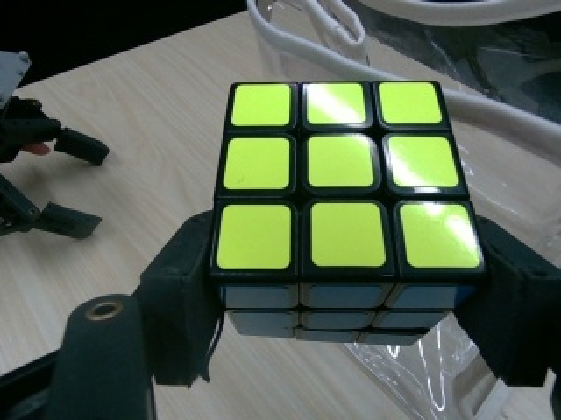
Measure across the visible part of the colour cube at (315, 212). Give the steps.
Actual size ≈ 5.5 cm
Opposite edges: (214, 212), (472, 212)
Size in pixels = 472 − 214 = 258 px
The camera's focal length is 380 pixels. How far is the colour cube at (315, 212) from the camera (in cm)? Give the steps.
Depth = focal length × actual size / size in pixels = 380 × 5.5 / 258 = 8.1 cm
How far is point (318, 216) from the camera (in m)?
0.081
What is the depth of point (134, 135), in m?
0.390
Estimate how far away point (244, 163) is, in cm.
8.7
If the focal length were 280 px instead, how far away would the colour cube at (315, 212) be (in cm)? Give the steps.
Depth = focal length × actual size / size in pixels = 280 × 5.5 / 258 = 6.0 cm
